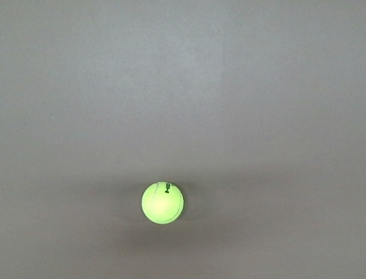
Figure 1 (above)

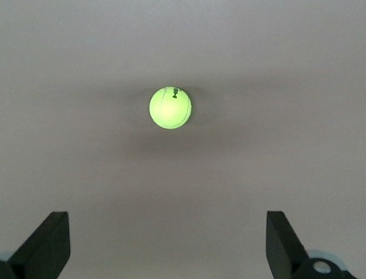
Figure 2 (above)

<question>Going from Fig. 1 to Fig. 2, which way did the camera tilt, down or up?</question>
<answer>down</answer>
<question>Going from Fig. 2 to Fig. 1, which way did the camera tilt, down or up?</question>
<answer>up</answer>
